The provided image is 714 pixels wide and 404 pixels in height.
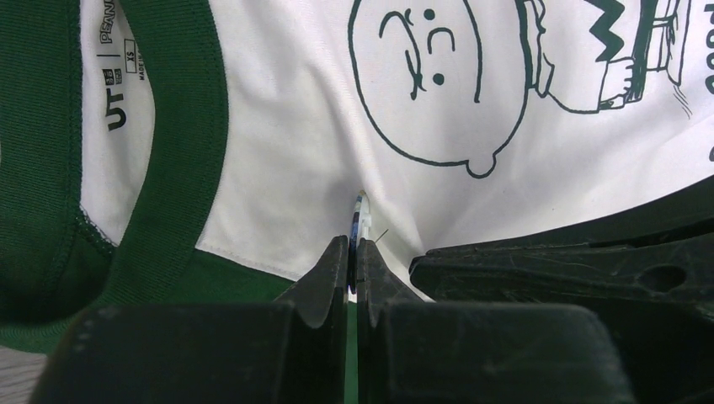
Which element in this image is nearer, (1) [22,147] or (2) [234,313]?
(2) [234,313]

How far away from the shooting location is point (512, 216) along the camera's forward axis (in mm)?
193

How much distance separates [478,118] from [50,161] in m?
0.172

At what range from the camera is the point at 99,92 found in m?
0.119

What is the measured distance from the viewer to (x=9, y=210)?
0.118 meters

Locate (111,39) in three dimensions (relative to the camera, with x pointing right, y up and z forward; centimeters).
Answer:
(-8.0, 5.3, 11.7)

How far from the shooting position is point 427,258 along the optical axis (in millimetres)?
141

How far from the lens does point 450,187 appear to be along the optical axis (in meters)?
0.179

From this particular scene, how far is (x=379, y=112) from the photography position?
0.514 ft

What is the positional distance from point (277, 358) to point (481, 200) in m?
0.167

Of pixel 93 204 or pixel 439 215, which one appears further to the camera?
pixel 439 215

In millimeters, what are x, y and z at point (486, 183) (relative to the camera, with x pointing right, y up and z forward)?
(66, 10, 186)

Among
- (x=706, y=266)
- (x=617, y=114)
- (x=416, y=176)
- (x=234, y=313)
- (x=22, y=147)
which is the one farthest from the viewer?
(x=617, y=114)

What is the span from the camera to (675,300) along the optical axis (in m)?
0.082

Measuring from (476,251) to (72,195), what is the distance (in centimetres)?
14.2

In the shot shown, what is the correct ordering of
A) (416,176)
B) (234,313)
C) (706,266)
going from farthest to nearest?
(416,176)
(706,266)
(234,313)

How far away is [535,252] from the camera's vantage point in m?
0.117

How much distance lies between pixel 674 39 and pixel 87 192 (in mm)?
291

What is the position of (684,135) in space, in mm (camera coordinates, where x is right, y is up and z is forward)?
(197, 40, 216)

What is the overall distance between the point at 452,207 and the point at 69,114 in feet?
0.521

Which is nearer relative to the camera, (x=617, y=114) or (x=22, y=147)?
(x=22, y=147)

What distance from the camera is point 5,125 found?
0.112 metres

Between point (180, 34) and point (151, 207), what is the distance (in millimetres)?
61
